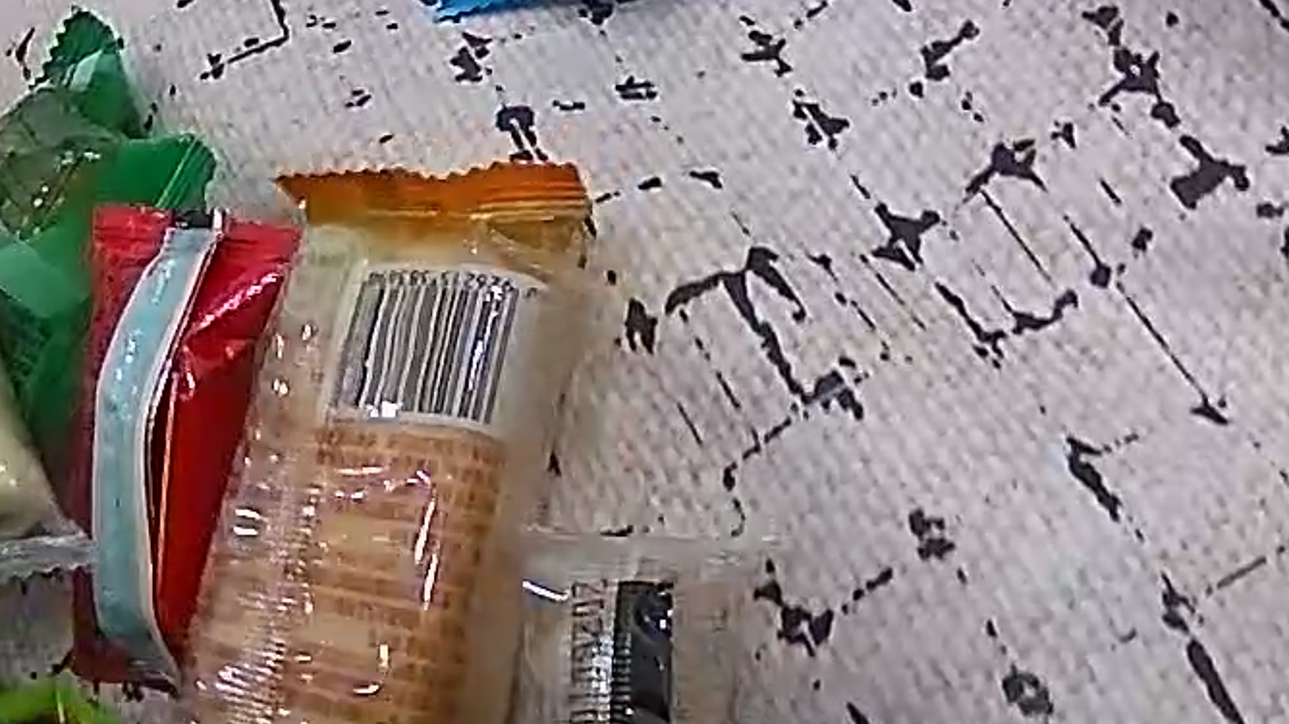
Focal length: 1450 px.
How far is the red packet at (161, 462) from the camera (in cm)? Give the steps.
True size ≈ 6.5 cm
Opposite edges: (130, 681), (197, 215)
Apparent size = √((197 - 130)² + (681 - 215)²) = 471 px
Distance = focal length · true size / apparent size = 1450 · 6.5 / 471 = 20.0 cm
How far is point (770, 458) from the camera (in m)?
0.175
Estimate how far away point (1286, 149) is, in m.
0.163
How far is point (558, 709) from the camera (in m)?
0.137
